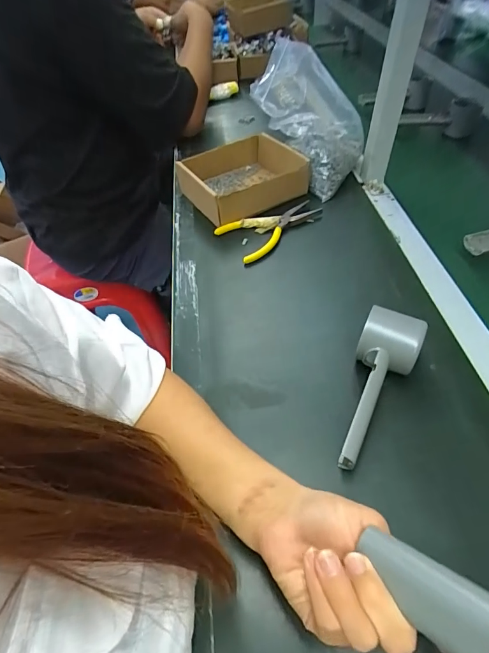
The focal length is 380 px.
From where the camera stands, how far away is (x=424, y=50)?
1150 millimetres

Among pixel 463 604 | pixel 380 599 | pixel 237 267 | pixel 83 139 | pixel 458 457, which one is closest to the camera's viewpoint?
pixel 463 604

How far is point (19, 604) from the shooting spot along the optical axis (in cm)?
11.3

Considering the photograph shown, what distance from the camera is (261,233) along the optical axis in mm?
553

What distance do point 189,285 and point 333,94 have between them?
1.235 ft

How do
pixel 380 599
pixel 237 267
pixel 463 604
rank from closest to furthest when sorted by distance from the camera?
pixel 463 604, pixel 380 599, pixel 237 267

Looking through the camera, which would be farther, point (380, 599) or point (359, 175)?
point (359, 175)

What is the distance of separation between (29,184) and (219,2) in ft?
3.275

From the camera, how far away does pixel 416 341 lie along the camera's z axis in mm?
336

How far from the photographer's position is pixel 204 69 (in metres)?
0.873

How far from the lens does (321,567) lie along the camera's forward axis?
0.631 feet

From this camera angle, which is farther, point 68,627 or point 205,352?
point 205,352

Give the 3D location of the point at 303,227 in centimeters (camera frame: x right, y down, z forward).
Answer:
(8.7, -14.5, 55.5)

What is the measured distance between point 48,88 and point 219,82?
1.570ft

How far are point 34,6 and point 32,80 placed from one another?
103 mm

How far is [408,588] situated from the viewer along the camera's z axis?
182 millimetres

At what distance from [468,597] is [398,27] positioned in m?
0.551

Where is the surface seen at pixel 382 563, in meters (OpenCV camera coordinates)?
(0.072, 0.122, 0.196)

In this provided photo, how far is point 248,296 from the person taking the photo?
472 millimetres

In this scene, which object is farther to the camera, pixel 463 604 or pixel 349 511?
pixel 349 511

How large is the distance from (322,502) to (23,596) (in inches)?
6.67

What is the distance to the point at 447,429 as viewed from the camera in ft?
1.135

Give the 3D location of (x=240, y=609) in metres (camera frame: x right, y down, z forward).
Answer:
(-0.003, 0.197, 0.265)
